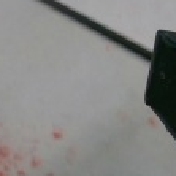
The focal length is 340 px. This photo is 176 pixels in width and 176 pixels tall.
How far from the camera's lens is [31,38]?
207mm

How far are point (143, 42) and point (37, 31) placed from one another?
2.46 inches

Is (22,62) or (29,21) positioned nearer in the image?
(22,62)

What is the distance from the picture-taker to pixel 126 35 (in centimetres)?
20.5

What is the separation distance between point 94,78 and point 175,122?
88 mm

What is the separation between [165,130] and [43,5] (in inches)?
4.43

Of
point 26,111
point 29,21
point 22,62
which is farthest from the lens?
point 29,21

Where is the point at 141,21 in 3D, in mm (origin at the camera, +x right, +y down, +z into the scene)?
(30, -39, 212)

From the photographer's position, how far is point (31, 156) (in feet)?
0.523

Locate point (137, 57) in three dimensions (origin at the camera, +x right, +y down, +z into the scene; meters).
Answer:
(0.025, -0.017, 0.199)

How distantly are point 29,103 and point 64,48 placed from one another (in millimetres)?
44

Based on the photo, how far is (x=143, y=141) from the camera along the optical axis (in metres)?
0.167

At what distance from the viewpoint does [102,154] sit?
162 mm

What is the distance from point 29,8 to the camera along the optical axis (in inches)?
8.84

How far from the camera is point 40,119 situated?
6.77 inches

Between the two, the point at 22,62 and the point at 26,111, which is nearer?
the point at 26,111

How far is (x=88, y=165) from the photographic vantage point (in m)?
0.158

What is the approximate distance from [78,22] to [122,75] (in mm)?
48

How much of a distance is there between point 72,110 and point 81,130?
0.042 ft

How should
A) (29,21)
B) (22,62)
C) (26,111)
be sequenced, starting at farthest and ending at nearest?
(29,21) > (22,62) > (26,111)

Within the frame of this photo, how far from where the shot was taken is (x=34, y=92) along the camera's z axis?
182 mm

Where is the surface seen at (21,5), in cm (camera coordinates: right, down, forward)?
(-4.5, -5.6, 22.7)
